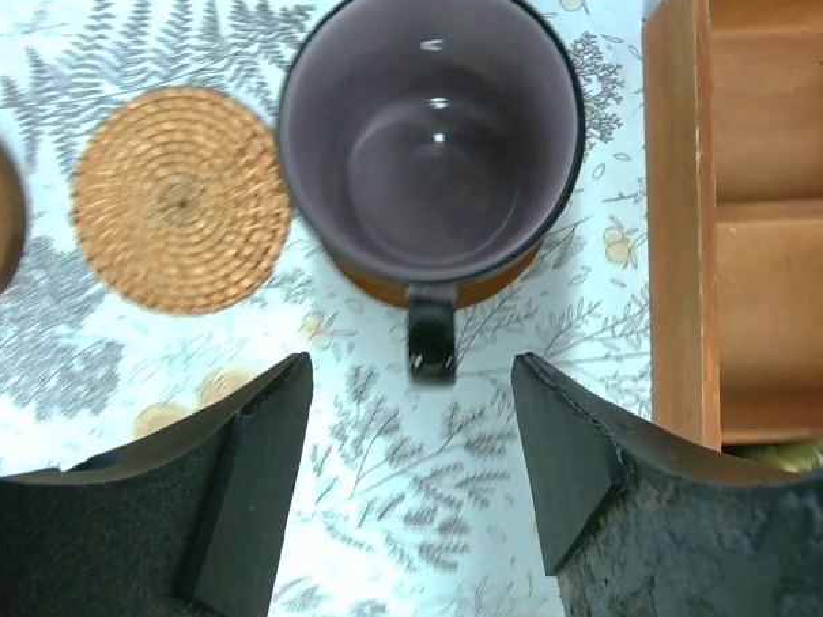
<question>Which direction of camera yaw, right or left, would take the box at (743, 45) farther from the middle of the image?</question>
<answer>left</answer>
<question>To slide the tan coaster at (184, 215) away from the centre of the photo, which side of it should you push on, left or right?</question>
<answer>right</answer>
